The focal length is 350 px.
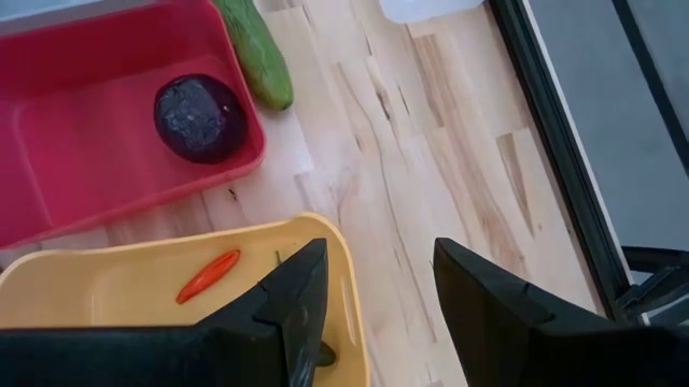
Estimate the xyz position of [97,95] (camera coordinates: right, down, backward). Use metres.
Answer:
(-0.206, -0.082, -0.282)

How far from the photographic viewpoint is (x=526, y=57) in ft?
1.111

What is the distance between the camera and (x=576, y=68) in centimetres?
137.4

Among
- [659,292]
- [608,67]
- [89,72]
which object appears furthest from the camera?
[608,67]

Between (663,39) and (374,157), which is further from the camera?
(663,39)

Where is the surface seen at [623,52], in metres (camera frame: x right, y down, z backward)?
(1.134, -0.593, -1.426)

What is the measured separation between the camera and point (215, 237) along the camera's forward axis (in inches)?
9.49

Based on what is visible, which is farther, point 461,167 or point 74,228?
point 461,167

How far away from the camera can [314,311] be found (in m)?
0.084

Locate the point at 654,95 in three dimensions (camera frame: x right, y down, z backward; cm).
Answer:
(126.3, -41.7, -143.2)

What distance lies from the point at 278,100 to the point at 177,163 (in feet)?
0.325

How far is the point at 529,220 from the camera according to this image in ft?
1.116

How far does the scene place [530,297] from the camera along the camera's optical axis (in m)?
0.067

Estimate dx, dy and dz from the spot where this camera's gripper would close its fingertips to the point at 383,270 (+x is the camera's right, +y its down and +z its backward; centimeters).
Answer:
(2.0, 4.8, -20.1)

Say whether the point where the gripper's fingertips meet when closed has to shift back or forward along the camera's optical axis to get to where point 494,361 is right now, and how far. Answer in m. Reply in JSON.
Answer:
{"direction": "back", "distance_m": 0.039}

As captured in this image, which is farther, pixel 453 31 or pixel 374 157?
pixel 453 31

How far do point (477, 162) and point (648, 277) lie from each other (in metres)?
0.195

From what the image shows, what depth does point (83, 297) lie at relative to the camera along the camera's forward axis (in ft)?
0.843

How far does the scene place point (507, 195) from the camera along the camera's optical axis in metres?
0.339

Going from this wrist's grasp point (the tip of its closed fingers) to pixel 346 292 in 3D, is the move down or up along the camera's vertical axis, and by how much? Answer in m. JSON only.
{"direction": "down", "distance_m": 0.048}

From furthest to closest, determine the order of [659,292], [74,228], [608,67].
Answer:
[608,67] → [659,292] → [74,228]

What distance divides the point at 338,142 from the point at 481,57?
173 mm

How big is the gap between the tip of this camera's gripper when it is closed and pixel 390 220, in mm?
208

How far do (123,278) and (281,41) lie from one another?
23.9cm

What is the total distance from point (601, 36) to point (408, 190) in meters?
1.603

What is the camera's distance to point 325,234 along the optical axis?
236 mm

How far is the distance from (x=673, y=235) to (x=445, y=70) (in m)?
1.624
